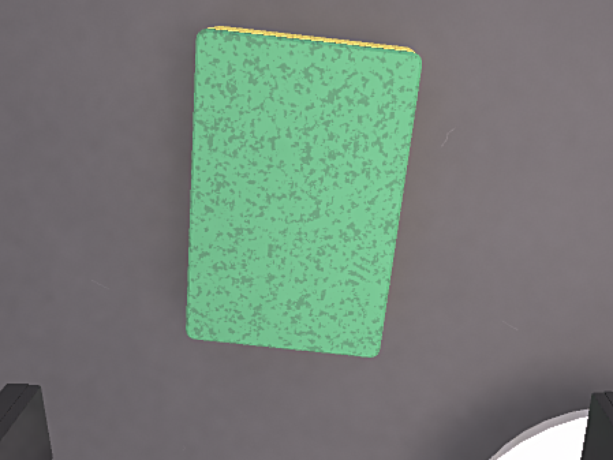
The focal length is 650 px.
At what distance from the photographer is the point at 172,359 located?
282mm

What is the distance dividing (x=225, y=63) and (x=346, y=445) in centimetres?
17.6

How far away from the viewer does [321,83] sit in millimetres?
212

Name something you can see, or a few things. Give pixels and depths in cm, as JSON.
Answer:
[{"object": "sponge", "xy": [296, 187], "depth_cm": 22.5}]

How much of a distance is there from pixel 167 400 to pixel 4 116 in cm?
13.4

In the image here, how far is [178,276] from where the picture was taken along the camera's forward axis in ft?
0.88

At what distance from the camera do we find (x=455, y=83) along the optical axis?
236 millimetres

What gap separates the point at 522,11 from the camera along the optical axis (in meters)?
0.23

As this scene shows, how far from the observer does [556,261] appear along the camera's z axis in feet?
0.84

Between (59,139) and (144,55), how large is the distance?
4.7cm

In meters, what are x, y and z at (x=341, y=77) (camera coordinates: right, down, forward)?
(0.012, -0.050, 0.211)

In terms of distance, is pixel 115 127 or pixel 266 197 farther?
pixel 115 127

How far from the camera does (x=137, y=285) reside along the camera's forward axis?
27.1cm

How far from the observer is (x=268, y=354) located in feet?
0.91

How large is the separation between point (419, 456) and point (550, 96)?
6.52 inches

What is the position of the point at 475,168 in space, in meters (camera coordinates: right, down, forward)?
(0.065, -0.023, 0.246)
